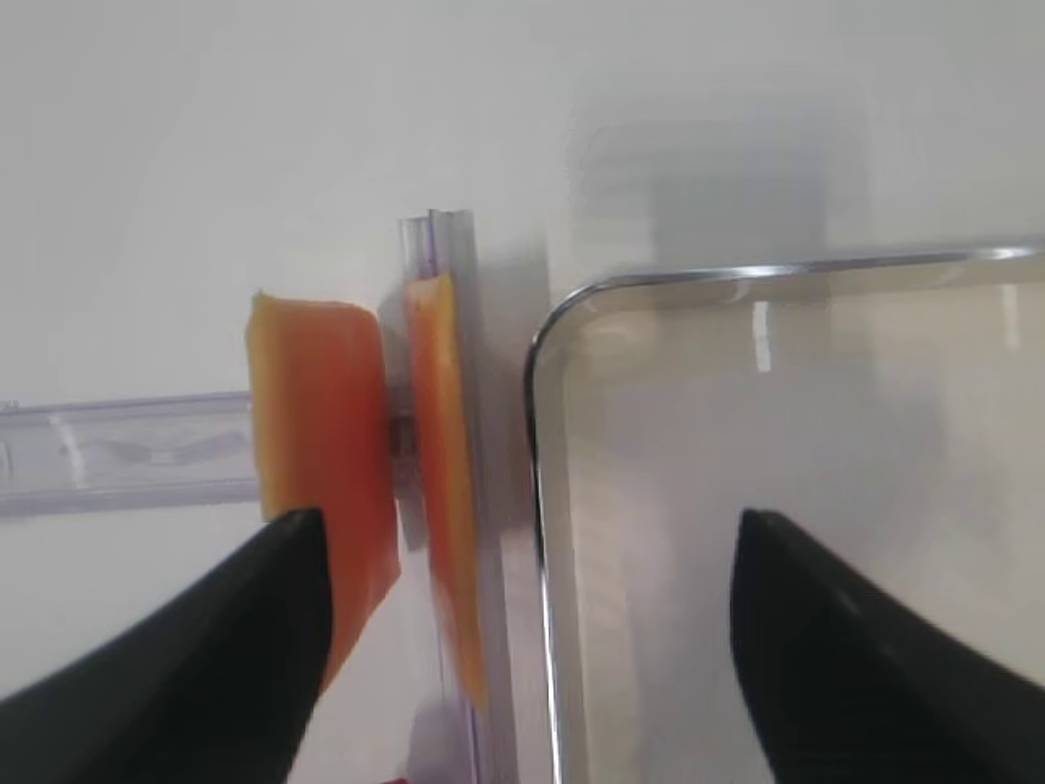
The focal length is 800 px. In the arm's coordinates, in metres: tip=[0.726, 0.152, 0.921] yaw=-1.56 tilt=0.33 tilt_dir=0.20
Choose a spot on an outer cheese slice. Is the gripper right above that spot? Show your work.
Outer cheese slice: at (319, 441)
Spot straight below the gripper: (549, 423)
Error right in the picture ≈ -0.048 m
Error up in the picture ≈ 0.007 m (as if seen from straight overhead; perspective puts the point's pixel below the landing spot)
Picture right, in the arm's axes = (cos(yaw), sin(yaw)) = (cos(-1.56), sin(-1.56)) = (0.011, -1.000)
Picture up, in the arm's axes = (-sin(yaw), cos(yaw)) = (1.000, 0.011)
Move = error right × picture right + error up × picture up = -0.048 × (0.011, -1.000) + 0.007 × (1.000, 0.011) = (0.006, 0.048) m
New position = tip + move = (0.726, 0.152) + (0.006, 0.048) = (0.732, 0.200) m
Length of the move = √(0.006² + 0.048²) = 0.048 m
Lined up (within 0.02 m)? 0.048 ≥ 0.02, so no
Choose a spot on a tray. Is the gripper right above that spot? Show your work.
Tray: at (782, 492)
Spot straight below the gripper: (549, 423)
Error right in the picture ≈ 0.072 m
Error up in the picture ≈ -0.021 m
Picture right, in the arm's axes = (cos(yaw), sin(yaw)) = (cos(-1.56), sin(-1.56)) = (0.011, -1.000)
Picture up, in the arm's axes = (-sin(yaw), cos(yaw)) = (1.000, 0.011)
Move = error right × picture right + error up × picture up = 0.072 × (0.011, -1.000) + (-0.021) × (1.000, 0.011) = (-0.020, -0.072) m
New position = tip + move = (0.726, 0.152) + (-0.020, -0.072) = (0.706, 0.080) m
Length of the move = √((-0.020)² + (-0.072)²) = 0.075 m
Lined up (within 0.02 m)? 0.075 ≥ 0.02, so no
